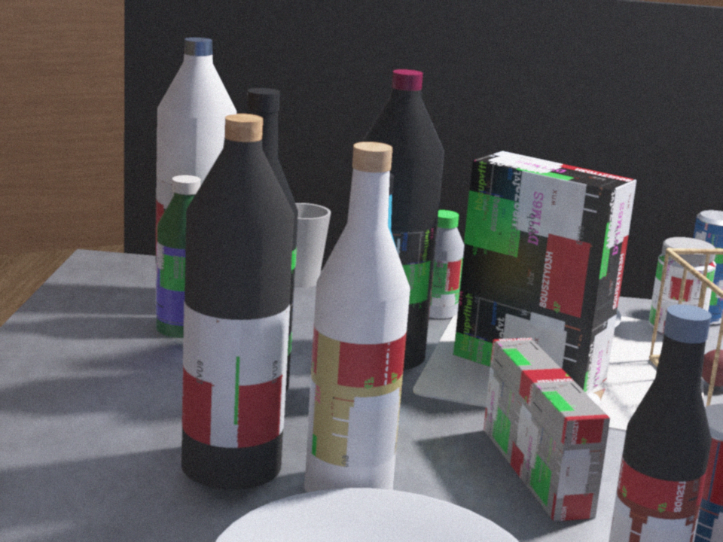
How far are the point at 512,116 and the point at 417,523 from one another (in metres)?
0.93

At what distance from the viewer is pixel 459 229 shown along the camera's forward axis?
5.963ft

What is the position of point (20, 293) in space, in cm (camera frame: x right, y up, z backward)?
(-101.0, -6.8, -353.0)

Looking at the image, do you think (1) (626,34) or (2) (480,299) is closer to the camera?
(2) (480,299)

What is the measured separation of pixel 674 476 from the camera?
2.738ft

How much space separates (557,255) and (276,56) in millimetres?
701

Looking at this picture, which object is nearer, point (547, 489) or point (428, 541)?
point (428, 541)

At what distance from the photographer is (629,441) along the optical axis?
2.796 feet

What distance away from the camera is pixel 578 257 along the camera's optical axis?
1.20 metres

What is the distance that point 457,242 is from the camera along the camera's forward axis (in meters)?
1.40

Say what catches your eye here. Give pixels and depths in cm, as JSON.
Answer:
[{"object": "box", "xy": [543, 262], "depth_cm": 122.1}]

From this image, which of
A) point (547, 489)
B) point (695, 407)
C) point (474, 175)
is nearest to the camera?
point (695, 407)

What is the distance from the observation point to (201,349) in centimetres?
97.7

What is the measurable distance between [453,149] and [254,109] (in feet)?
2.34

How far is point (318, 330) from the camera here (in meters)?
0.96

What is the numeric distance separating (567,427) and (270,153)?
38.0cm

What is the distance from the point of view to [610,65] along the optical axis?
1.72m

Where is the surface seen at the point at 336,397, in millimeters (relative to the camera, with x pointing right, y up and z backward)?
(-20, -102, -962)
